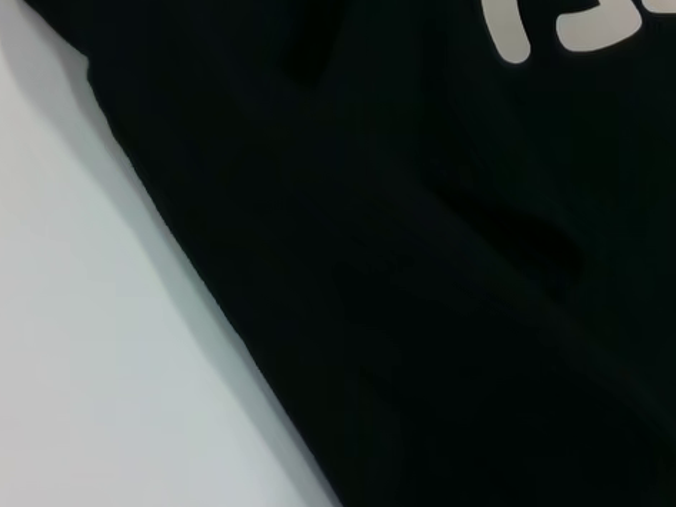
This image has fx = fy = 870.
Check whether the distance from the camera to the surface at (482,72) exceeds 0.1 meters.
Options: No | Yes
Yes
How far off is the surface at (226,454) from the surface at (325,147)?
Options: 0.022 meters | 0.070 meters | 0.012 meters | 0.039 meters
0.070 meters
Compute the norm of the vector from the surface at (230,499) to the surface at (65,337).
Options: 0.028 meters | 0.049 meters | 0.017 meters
0.049 meters
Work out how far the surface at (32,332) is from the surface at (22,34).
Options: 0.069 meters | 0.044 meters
0.069 meters
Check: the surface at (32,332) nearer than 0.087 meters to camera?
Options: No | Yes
No
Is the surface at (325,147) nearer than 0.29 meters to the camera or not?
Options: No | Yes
Yes
